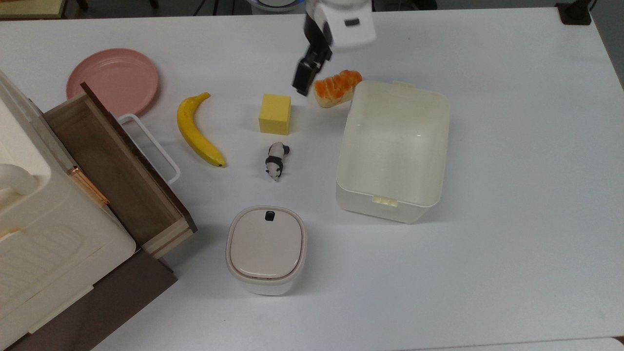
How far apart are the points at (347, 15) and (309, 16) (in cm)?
7.4
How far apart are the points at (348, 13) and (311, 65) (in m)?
0.109
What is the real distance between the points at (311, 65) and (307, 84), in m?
0.038
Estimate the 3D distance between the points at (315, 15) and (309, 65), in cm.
8.4
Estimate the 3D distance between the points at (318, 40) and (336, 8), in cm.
7.9
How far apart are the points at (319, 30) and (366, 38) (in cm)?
8.4
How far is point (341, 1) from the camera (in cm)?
57.2
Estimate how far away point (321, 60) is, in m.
0.709
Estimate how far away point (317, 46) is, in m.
0.667
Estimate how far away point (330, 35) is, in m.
0.588
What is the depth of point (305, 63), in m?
0.670
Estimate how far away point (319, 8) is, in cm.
58.9
